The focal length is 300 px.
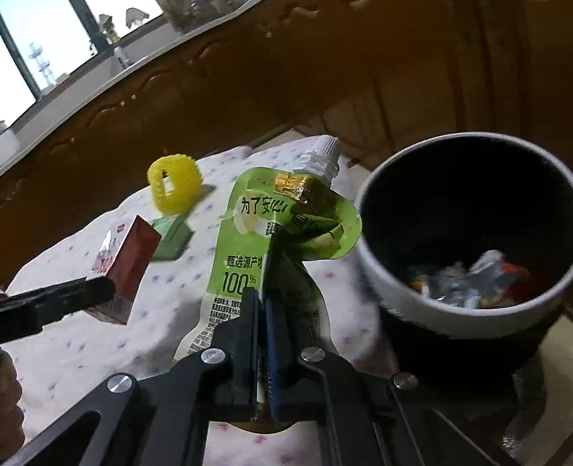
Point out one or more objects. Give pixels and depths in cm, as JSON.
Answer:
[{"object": "green pouch", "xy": [285, 234], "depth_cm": 13.5}]

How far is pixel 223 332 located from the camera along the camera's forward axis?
0.315 ft

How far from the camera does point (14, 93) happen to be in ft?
4.627

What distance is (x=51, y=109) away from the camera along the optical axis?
155.4 cm

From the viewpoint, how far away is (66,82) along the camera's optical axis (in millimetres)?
1521

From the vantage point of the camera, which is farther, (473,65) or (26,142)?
(26,142)

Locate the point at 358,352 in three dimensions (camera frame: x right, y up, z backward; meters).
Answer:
(0.048, -0.077, -0.180)

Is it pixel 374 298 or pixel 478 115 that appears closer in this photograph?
pixel 374 298

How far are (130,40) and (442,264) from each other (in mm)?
2146

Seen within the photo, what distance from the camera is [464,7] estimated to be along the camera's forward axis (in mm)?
329

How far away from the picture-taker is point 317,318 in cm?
12.8

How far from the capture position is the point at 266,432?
110mm

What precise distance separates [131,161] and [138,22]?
1.040 m

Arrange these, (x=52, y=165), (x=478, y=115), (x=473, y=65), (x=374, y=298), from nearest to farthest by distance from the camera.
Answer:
(x=374, y=298), (x=473, y=65), (x=478, y=115), (x=52, y=165)

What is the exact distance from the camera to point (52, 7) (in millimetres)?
1237

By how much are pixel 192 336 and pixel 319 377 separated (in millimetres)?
77

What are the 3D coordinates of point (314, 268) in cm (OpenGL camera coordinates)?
(2.2, -2.8, -23.8)

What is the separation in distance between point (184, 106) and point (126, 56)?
0.639m
